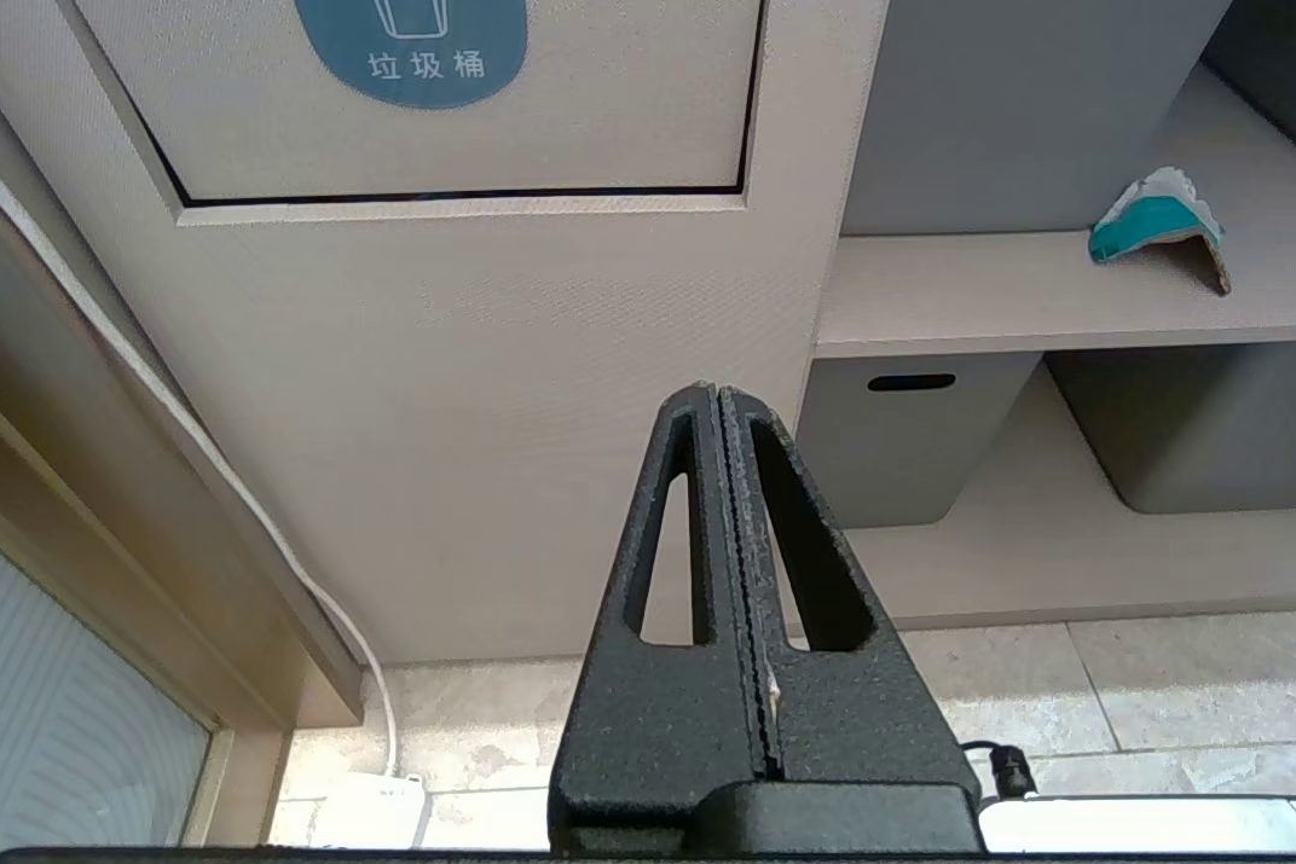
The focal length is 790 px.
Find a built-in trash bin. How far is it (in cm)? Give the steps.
Position in the image: (417, 97)
Edge pixels: (128, 101), (751, 101)
Size in the image = 751 − 128 = 623 px
Real size ≈ 28.2 cm
Depth = focal length × real size / size in the image = 790 × 28.2 / 623 = 35.8 cm
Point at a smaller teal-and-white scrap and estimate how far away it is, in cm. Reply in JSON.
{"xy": [1158, 225], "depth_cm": 57.3}
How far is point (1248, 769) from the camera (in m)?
0.80
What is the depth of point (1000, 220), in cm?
59.2
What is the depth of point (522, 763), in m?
0.80
